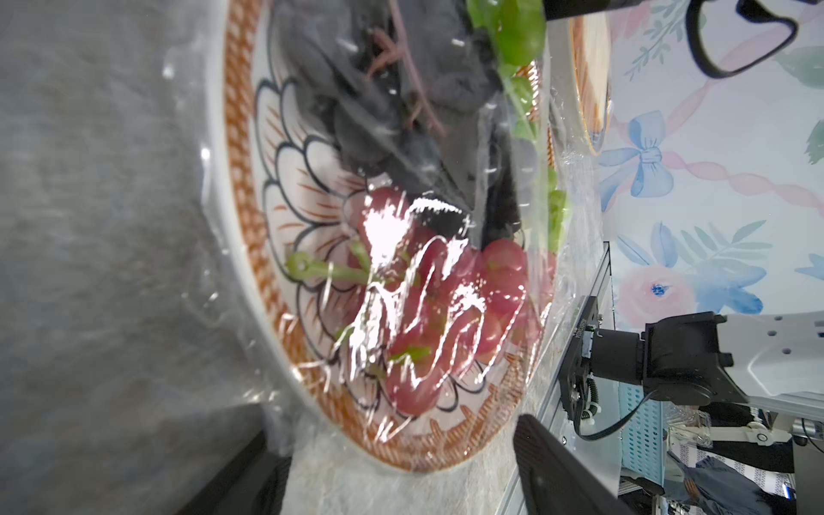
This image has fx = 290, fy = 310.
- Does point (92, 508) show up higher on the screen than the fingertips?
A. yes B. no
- B
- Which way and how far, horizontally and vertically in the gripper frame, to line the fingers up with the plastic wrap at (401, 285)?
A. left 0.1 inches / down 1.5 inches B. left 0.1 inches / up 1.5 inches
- B
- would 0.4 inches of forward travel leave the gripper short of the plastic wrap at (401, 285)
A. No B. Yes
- B
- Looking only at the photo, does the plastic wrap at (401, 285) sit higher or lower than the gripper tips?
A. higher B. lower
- A
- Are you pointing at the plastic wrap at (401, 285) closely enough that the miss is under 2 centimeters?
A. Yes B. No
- B
